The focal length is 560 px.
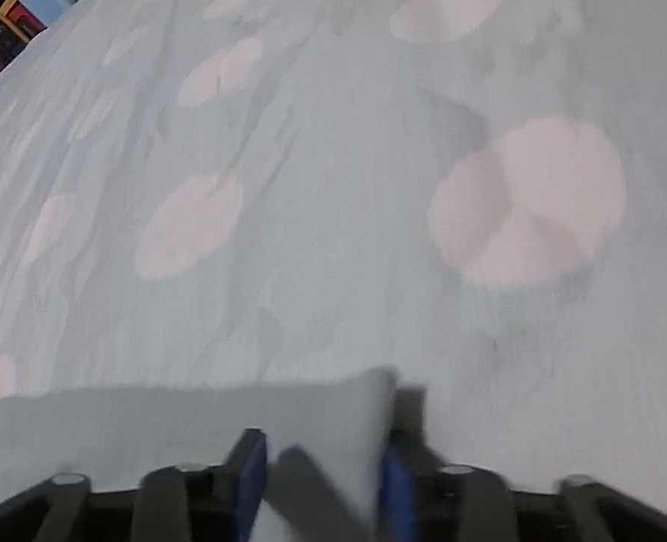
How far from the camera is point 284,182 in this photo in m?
0.256

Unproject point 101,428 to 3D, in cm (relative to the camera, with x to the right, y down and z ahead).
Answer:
(-10.1, 6.8, 22.5)

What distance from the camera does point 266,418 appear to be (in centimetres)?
18.3

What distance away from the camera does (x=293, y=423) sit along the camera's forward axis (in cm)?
17.3

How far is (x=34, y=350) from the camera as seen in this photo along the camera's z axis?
0.298 m

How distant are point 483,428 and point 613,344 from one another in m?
0.043

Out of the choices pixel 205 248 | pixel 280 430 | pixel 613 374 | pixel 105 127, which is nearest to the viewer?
pixel 613 374

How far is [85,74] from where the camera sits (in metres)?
0.604

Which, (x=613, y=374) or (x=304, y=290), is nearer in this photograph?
(x=613, y=374)

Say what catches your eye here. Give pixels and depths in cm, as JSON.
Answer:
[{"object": "garment", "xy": [108, 427], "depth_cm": 22.4}]

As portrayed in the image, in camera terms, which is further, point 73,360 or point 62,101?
point 62,101

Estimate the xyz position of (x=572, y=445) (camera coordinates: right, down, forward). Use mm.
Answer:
(61, 44, 130)

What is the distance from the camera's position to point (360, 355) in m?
0.180

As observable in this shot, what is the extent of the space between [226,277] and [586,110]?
0.527ft

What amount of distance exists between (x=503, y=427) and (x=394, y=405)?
3.4cm

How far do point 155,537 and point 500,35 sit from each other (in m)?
0.246

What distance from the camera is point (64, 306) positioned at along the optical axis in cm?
30.6

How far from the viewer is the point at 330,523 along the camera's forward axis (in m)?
0.140
